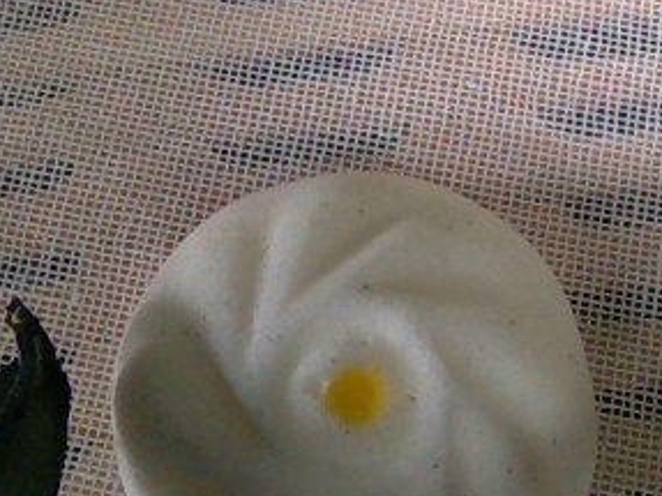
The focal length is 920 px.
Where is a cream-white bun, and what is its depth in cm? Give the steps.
Location: (356, 393)
Edge pixels: (123, 479), (584, 364)
Apparent size = sqrt((584 - 123)^2 + (479 - 364)^2) = 475 px
Physical size: about 5.1 cm
Depth = focal length * physical size / apparent size = 920 * 5.1 / 475 = 9.9 cm
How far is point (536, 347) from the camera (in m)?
0.097
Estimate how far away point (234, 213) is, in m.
0.106
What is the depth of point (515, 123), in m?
0.134
